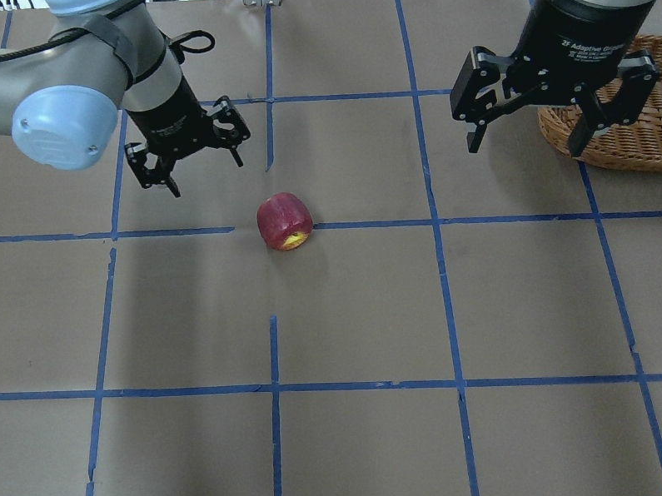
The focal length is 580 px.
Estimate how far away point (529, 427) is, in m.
0.75
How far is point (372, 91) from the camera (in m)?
0.98
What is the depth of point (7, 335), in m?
0.83
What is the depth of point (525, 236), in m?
0.86
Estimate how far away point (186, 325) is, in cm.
83.1
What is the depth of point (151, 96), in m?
0.60
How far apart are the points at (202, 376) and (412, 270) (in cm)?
33.5
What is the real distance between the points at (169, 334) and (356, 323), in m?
0.27
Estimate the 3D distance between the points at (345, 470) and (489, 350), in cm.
25.4
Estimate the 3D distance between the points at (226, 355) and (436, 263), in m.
0.33
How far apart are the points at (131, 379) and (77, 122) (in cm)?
44.4
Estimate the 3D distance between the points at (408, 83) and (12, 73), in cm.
69.2
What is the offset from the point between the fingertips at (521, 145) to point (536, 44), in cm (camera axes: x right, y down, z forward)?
-4.2, -5.6, -11.7
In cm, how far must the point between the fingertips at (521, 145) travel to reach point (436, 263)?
32.2
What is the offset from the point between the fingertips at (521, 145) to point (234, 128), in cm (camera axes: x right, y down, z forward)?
-27.7, -4.7, 16.8
